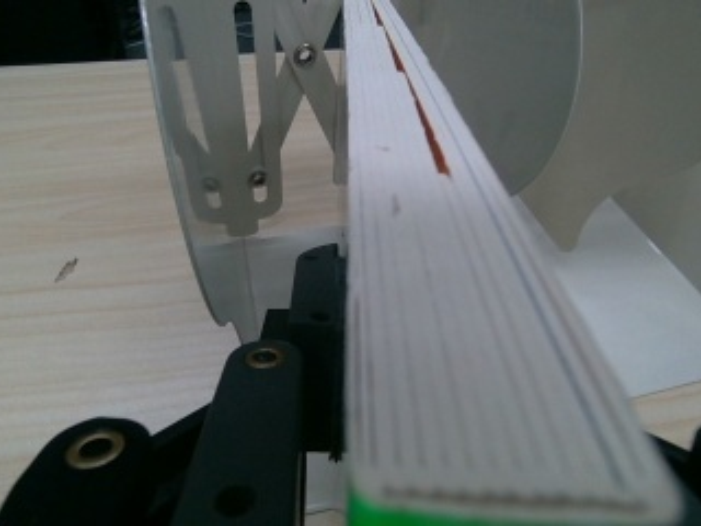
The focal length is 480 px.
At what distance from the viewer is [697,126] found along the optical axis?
15.9cm

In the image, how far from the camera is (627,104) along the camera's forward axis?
18.3 cm

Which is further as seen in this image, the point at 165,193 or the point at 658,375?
the point at 165,193

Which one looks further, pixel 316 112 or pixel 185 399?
pixel 316 112

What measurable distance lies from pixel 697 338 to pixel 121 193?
0.304 meters

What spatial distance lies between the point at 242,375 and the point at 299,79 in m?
0.153

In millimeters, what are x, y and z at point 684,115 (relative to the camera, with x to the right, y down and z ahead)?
(112, -50, 162)

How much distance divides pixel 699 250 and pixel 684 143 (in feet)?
0.343

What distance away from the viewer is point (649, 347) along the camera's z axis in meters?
0.222

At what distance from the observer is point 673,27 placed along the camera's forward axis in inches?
6.26

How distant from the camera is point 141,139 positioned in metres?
0.299

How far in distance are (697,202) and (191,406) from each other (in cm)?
25.6

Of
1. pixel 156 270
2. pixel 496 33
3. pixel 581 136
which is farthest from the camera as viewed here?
pixel 156 270

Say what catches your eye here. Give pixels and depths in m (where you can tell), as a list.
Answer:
- rack (658, 165): 0.176 m
- green cover (408, 516)
- book (480, 362)

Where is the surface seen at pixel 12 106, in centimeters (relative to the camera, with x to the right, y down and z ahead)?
(-23.1, -10.7, 31.4)

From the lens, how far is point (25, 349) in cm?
19.8

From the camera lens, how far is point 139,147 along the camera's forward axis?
0.293 metres

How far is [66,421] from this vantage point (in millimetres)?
180
